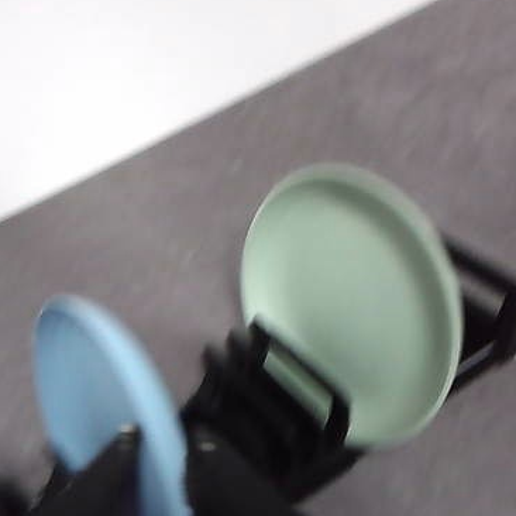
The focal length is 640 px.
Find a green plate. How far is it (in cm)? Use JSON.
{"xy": [347, 274], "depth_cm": 47.7}
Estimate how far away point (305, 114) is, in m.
0.828
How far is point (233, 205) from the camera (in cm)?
72.9
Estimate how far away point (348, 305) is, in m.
0.481
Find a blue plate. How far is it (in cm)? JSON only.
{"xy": [100, 384], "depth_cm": 44.1}
